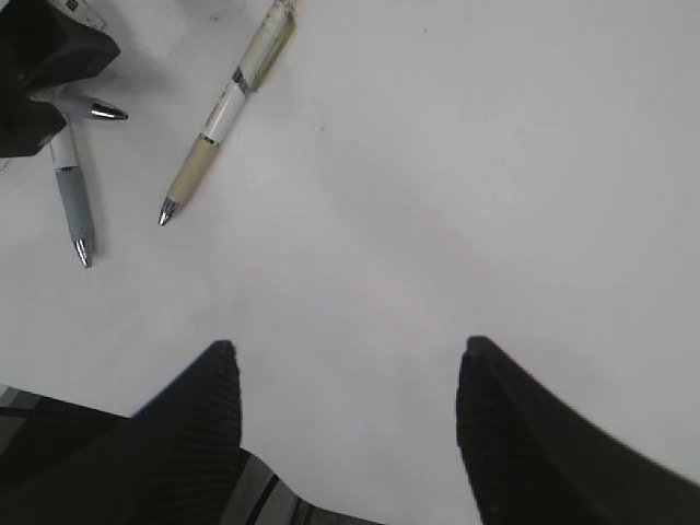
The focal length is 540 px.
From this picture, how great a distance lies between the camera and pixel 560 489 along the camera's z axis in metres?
0.069

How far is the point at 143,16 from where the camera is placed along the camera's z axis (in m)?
0.292

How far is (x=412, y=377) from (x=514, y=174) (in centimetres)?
13.1

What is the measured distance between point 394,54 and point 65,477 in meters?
0.268

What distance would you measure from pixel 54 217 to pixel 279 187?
12.8cm

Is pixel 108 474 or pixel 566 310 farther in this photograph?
pixel 566 310

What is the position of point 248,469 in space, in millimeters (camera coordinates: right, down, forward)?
(-62, 136, 324)

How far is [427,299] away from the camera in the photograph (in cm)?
31.0

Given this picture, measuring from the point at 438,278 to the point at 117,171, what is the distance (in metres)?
0.191

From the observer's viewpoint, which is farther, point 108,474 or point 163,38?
point 163,38

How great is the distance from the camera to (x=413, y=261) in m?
0.307

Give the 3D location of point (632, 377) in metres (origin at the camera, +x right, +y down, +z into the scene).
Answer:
(0.163, 0.079, 0.314)

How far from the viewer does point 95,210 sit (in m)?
0.305

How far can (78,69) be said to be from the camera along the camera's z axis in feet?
0.803

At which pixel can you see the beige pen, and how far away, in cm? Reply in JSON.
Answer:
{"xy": [224, 115], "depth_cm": 28.9}

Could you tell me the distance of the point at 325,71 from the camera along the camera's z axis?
0.296m

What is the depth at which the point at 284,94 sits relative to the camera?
11.69 inches
